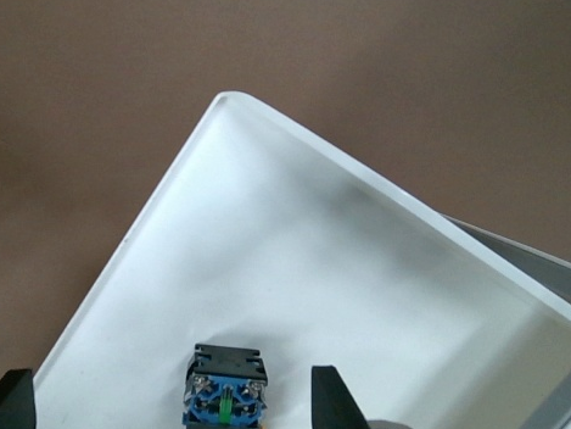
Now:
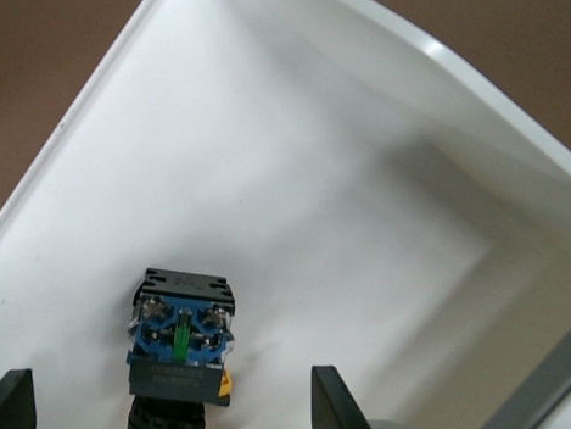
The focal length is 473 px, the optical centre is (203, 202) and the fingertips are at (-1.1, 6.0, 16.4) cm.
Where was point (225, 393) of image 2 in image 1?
out of view
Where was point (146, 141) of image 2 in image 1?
[191, 246]
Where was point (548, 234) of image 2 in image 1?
[535, 306]
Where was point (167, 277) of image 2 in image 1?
[212, 354]
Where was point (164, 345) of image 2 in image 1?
[212, 413]
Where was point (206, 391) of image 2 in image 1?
out of view
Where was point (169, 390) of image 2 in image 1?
out of view
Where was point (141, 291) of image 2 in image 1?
[193, 371]
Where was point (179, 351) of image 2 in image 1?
[224, 417]
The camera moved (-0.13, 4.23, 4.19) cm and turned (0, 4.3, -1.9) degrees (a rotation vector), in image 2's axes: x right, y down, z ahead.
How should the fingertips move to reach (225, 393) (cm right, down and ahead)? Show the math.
Match in image 1: out of view, so can't triangulate
Depth ~ 17.1 cm
Right of the camera = (x - centre x) * depth / focal length = (225 - 203) * 17.1 / 473 = 0.8 cm
Down from the camera = (y - centre y) * depth / focal length = (393 - 202) * 17.1 / 473 = 6.9 cm
Offset = (right, down, depth) - fingertips = (0.8, 6.9, 17.1) - (-1.1, 6.0, 16.4) = (1.9, 0.9, 0.7) cm
Would the fingertips close on that exact spot? maybe
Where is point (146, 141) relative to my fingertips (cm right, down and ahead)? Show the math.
Match in image 1: (191, 246)
Lens distortion: small
Without the rotation = (191, 246) rotated by (0, -4.3, 1.9) degrees = (154, 245)
Shift in y = 245 - 141 = 104 px
Pixels from centre = 245 - 202 = 43 px
Depth = (focal length * move down - pixels from centre * move ahead) / shift = (473 * 4.23 - 43 * 4.19) / 104 = (2000.79 - 180.17) / 104 = 1820.62 / 104 = 17.5 cm
Right of the camera = (x - centre x) * depth / focal length = (146 - 203) * 17.5 / 473 = -2.1 cm
Down from the camera = (y - centre y) * depth / focal length = (141 - 202) * 17.5 / 473 = -2.3 cm
Offset = (right, down, depth) - fingertips = (-2.1, -2.3, 17.5) - (-1.1, 6.0, 16.4) = (-1.0, -8.3, 1.1) cm
Would the fingertips close on that exact spot? no
